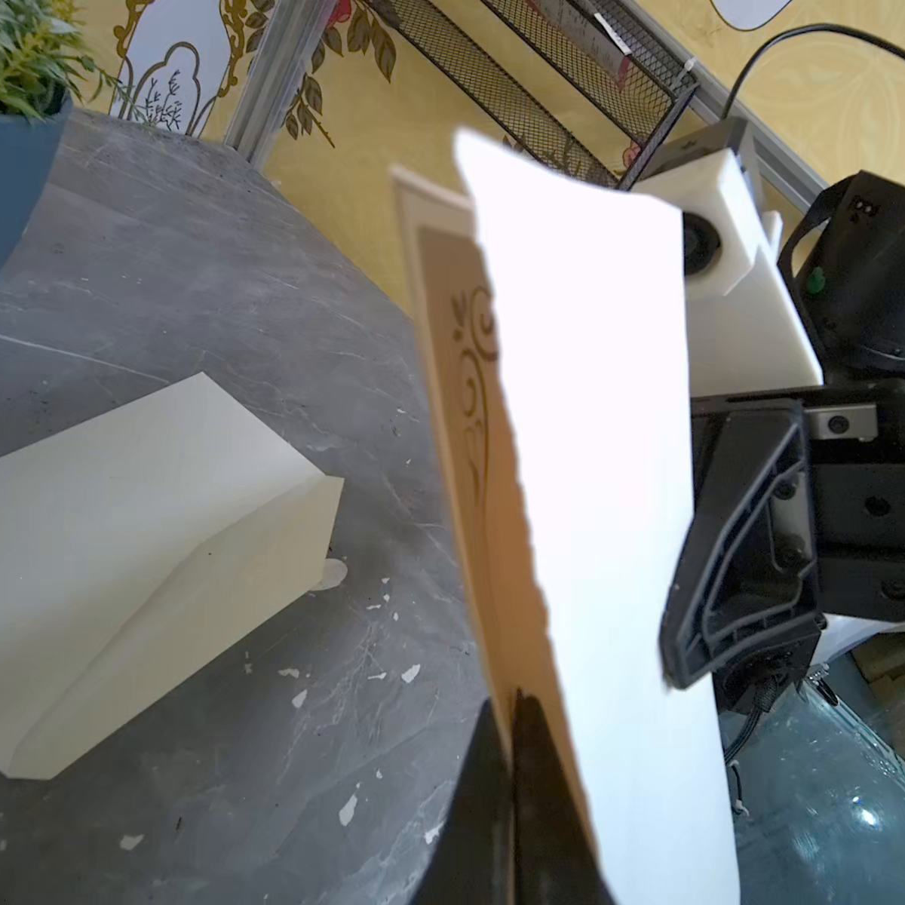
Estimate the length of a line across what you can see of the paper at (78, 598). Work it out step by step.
Physical span ≈ 13.8 cm
Opposite edges: (16, 451), (129, 718)
Span in the image = √((129 - 16)² + (718 - 451)²) = 290 px
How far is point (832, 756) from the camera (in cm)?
60.1
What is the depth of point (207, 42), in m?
0.596
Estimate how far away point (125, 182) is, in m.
0.465
